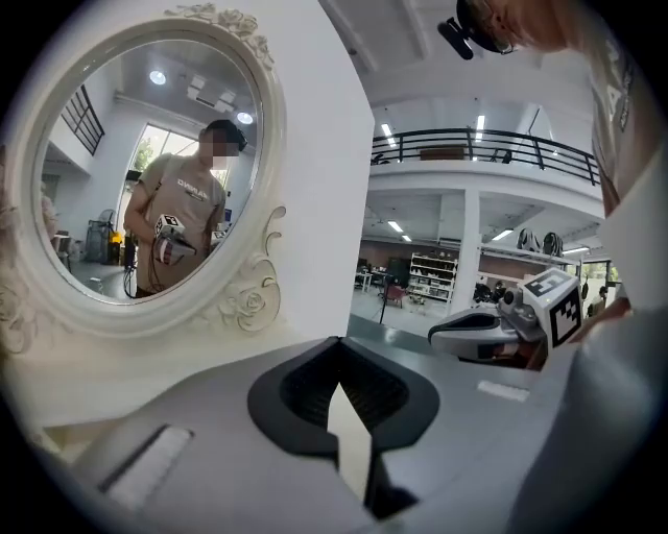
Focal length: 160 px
Q: camera to point x=302, y=140 distance pls
I need it in centimeters.
A: 36.7 centimeters
Q: Compute the depth of point x=279, y=214 in camera coordinates. I need it in centimeters.
A: 34.7 centimeters
Q: How distant is point x=439, y=163 from point x=333, y=298? I need it in centimeters.
A: 283.0 centimeters
Q: Find the distance between point x=303, y=174 and the camera. I need it in centimeters.
A: 40.2 centimeters
